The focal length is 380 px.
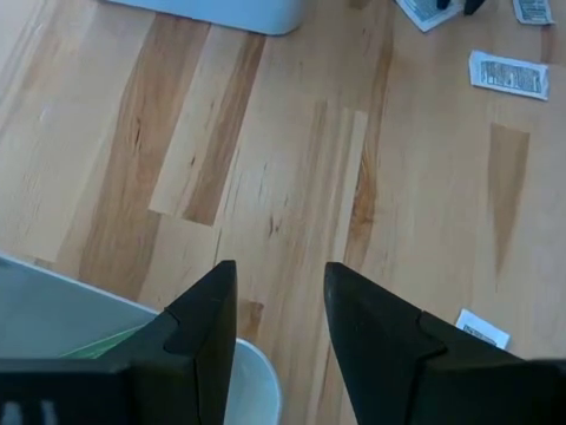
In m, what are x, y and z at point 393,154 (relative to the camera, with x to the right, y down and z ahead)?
(0.079, -0.042, 0.283)

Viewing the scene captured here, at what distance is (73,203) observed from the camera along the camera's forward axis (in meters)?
0.237

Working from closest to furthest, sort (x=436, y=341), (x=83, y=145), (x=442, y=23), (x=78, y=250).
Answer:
(x=436, y=341) < (x=78, y=250) < (x=83, y=145) < (x=442, y=23)

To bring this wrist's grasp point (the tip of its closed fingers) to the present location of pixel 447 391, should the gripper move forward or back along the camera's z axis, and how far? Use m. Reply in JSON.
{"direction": "back", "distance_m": 0.055}

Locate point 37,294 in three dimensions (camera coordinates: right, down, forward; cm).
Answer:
(-14.7, 4.9, 21.5)

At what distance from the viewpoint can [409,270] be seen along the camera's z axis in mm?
259

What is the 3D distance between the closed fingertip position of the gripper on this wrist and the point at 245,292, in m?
0.134

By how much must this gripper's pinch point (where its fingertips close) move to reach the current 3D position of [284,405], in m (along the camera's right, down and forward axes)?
(0.000, 0.093, 0.113)

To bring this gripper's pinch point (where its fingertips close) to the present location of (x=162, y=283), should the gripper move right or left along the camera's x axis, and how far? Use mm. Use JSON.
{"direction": "left", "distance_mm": 76}

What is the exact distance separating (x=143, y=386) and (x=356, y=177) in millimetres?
251

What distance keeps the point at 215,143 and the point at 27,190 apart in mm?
127

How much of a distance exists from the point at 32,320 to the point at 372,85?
11.08 inches

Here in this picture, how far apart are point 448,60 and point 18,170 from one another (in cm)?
32.9

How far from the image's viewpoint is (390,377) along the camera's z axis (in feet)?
0.230

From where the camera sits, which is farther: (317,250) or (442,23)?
(442,23)

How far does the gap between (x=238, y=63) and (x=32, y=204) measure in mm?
176

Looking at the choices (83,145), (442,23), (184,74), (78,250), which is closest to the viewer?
(78,250)

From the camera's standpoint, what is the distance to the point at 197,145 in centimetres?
26.2

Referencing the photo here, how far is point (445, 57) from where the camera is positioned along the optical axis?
1.038 feet

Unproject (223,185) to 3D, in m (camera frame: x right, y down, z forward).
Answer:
(-0.041, -0.018, 0.256)

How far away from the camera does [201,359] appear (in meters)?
0.059

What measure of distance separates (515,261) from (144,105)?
280 millimetres

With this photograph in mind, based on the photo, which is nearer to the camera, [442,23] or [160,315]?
[160,315]

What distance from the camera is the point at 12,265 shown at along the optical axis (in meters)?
0.202

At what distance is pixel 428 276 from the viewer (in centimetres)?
26.0

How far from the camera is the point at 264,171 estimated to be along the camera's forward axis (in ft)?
0.866

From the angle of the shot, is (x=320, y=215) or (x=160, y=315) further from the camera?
(x=320, y=215)
